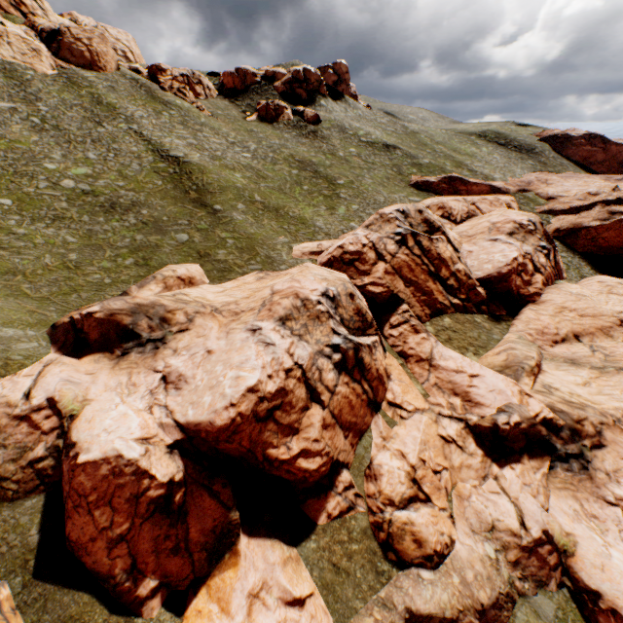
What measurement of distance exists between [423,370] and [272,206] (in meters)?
26.2

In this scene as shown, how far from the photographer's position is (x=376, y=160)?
56.6 m

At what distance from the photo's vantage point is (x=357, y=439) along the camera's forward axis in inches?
780

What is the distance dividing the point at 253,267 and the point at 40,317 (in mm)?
16293

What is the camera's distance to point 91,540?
43.5 feet

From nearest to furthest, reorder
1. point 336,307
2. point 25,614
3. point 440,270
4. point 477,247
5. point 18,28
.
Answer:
1. point 25,614
2. point 336,307
3. point 440,270
4. point 477,247
5. point 18,28

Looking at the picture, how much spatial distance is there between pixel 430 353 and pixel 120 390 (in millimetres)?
21593

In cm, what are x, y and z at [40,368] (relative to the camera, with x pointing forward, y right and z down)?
(1742, -1516, 318)

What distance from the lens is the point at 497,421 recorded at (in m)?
20.2

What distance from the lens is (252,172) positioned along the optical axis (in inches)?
1725

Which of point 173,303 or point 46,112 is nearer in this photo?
point 173,303

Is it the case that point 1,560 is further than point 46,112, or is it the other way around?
point 46,112

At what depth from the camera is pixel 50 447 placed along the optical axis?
14.9 meters

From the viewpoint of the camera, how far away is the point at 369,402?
2062 cm

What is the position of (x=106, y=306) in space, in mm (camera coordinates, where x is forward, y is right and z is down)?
(20000, -13156, -344)

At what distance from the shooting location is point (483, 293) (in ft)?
103

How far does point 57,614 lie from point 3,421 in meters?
8.55

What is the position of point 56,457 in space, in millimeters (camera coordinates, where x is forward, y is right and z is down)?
(14992, -12251, 7004)

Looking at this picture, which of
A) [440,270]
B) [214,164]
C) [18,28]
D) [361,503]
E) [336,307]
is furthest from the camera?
[18,28]

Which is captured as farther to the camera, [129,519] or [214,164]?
[214,164]

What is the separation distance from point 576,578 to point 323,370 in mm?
16455

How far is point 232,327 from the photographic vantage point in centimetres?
2028

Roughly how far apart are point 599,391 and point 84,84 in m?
70.3
